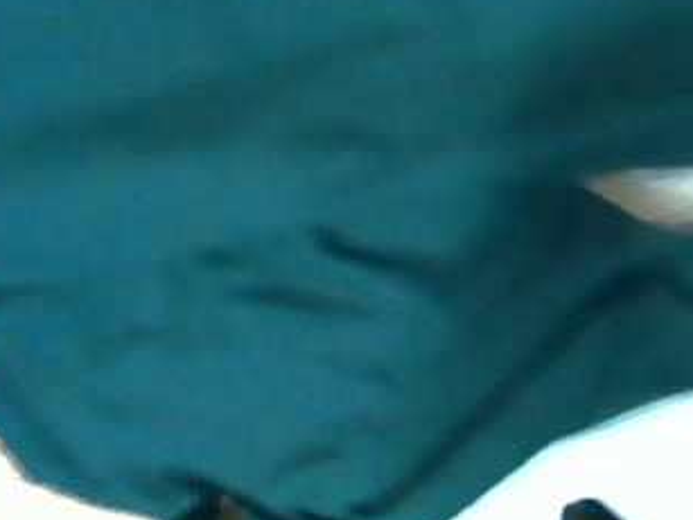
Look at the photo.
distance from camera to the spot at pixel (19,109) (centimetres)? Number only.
31.9

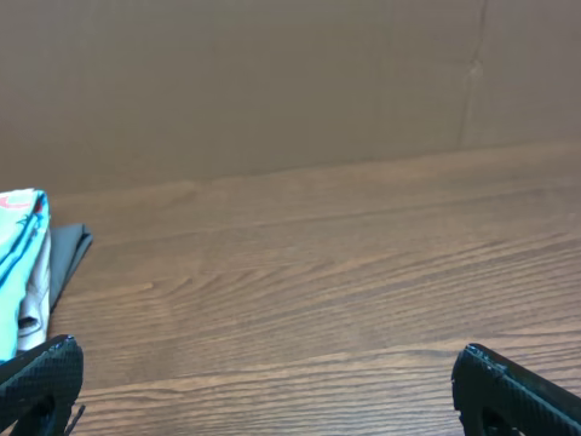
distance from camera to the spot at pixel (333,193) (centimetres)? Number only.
54.3

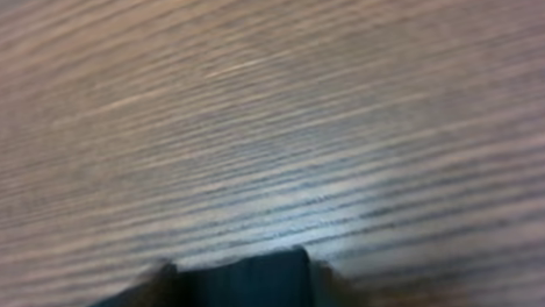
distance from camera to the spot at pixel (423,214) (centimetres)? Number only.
12.1

